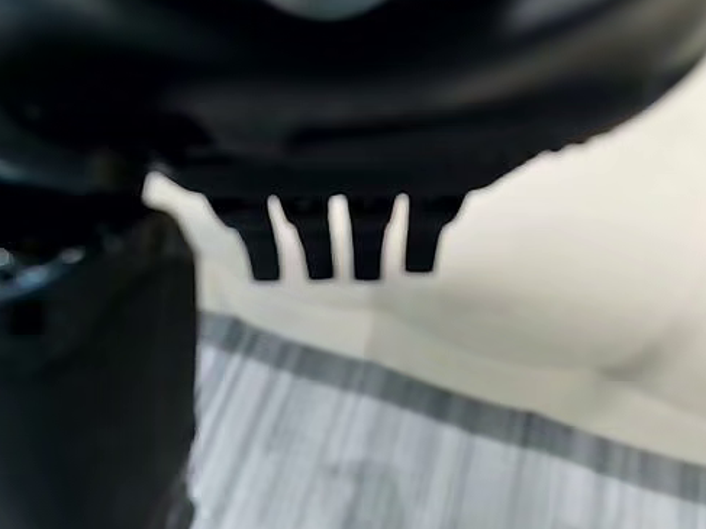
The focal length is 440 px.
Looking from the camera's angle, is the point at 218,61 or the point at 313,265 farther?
the point at 313,265

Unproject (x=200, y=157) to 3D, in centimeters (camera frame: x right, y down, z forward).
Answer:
(-2.3, -1.6, 6.7)

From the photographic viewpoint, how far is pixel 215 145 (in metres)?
0.064

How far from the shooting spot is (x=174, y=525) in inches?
3.83

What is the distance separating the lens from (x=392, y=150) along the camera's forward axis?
0.218ft

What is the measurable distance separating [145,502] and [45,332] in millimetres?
43

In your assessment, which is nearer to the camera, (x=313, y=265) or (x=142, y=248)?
(x=142, y=248)

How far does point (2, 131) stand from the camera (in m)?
0.062

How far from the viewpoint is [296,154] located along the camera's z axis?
6.6 cm

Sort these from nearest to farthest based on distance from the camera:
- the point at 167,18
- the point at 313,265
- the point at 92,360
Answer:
the point at 167,18
the point at 92,360
the point at 313,265

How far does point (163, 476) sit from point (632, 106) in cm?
11.1

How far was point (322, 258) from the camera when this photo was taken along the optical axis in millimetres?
127

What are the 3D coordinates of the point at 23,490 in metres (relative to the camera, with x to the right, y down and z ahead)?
(-0.051, 0.035, 0.067)

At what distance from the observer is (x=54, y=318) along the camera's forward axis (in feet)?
0.205

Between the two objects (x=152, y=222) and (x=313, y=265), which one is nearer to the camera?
(x=152, y=222)

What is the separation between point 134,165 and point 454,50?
1.92 inches

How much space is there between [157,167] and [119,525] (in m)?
0.065

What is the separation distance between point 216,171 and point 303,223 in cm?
4.1

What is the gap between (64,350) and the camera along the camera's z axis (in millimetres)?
64

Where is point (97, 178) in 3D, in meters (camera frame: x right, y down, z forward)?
(-0.038, -0.013, 0.067)

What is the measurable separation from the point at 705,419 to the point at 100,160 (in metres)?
0.435

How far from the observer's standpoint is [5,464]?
0.065 meters

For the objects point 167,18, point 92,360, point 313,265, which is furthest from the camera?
point 313,265
